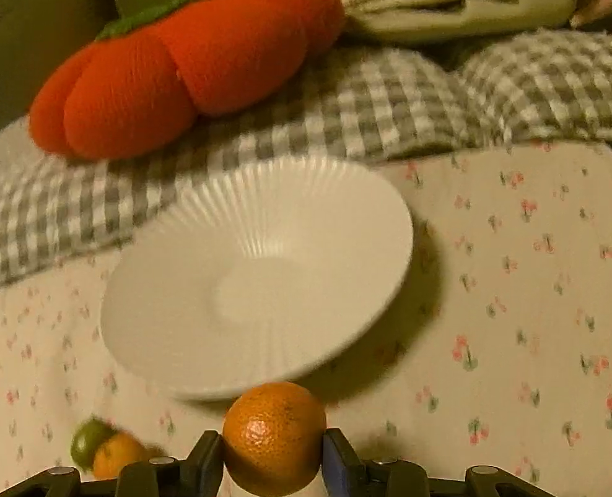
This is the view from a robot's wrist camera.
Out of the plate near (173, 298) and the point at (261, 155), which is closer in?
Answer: Should be the plate near (173, 298).
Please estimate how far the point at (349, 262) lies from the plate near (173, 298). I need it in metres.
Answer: ~0.125 m
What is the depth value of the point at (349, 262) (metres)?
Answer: About 0.294 m from the camera.
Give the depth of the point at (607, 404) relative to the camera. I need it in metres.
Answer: 0.189 m from the camera.
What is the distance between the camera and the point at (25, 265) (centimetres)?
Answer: Roughly 42.9 cm from the viewpoint.
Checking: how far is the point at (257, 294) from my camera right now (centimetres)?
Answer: Around 31.3 cm.
